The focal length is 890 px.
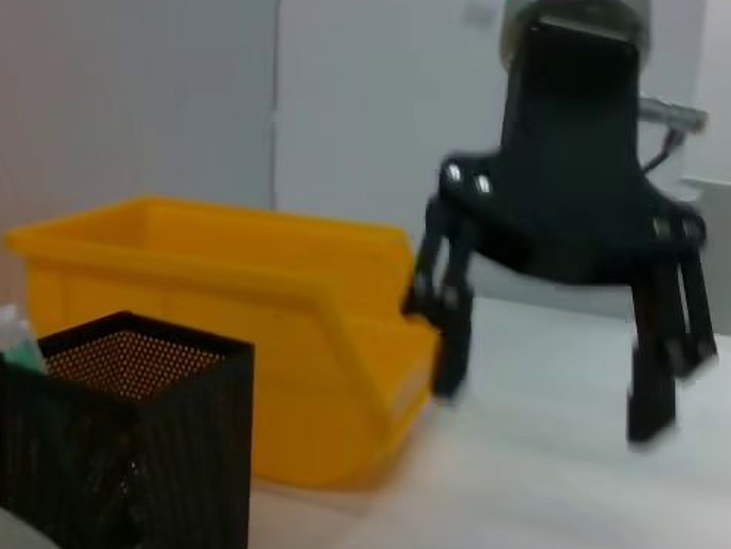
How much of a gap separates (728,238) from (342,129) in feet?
3.38

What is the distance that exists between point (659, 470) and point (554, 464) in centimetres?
6.2

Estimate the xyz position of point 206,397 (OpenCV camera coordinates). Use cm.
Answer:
(-6.0, 4.6, 33.8)

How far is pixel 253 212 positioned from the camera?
0.58 metres

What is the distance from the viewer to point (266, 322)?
449 mm

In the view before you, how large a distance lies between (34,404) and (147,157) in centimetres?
40.6

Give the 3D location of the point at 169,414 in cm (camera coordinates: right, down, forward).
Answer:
(-7.0, 5.0, 32.1)

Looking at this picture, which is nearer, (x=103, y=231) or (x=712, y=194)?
(x=103, y=231)

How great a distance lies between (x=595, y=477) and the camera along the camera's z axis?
1.697ft

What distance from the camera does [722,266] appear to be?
1690 mm

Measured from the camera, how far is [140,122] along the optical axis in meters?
0.69

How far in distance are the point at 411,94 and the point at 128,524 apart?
0.65 m

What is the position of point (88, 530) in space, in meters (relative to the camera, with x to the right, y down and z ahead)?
(-0.101, 0.094, 0.329)

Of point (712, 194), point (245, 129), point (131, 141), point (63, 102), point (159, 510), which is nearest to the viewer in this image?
point (159, 510)

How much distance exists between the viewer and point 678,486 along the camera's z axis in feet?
1.69

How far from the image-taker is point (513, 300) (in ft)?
3.02

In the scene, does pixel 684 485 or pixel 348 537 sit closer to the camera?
pixel 348 537

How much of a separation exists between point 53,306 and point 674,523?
0.35 meters

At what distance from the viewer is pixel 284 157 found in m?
0.93

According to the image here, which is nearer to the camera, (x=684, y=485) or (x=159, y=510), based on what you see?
(x=159, y=510)

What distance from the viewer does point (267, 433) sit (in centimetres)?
47.1

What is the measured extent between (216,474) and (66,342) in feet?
0.27

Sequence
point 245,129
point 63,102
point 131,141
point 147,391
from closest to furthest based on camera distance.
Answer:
1. point 147,391
2. point 63,102
3. point 131,141
4. point 245,129
